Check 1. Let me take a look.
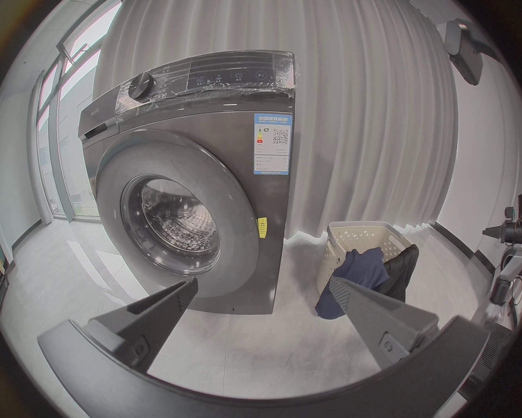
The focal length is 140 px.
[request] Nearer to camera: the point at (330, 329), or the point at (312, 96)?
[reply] point at (330, 329)
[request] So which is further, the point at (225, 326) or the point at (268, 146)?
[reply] point at (225, 326)
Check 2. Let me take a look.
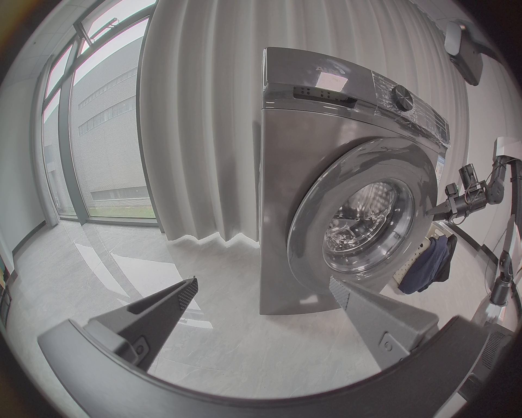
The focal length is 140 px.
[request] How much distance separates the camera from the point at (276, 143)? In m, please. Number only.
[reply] 0.232
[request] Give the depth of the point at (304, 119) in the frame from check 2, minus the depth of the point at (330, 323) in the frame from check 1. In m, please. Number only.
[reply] -0.264
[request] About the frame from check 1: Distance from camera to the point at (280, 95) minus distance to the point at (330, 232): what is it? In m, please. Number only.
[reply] -0.330
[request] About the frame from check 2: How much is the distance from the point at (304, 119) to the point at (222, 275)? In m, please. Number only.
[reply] 0.779
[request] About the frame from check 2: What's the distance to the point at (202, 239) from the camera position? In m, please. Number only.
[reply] 0.991
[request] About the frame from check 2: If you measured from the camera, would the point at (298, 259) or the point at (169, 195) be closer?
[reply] point at (298, 259)
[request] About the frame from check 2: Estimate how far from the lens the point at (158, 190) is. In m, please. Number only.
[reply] 0.755
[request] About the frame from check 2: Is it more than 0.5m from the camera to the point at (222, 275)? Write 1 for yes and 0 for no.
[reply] 1
